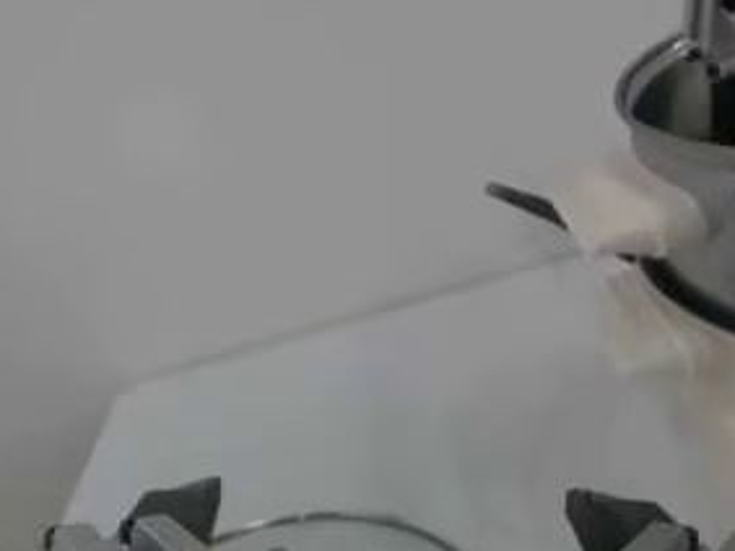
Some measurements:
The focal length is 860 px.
- camera-nearest of the spot at [679, 489] and the spot at [554, 359]: The spot at [679, 489].
- camera depth of the spot at [427, 224]: 0.733 metres.
- sensor-to-spot at [227, 183] distance: 0.711 metres.
- depth reading for the spot at [351, 344]: 0.724 metres.
- the spot at [22, 245] z-depth: 0.723 metres.
- camera range to the spot at [450, 84]: 0.685 metres.
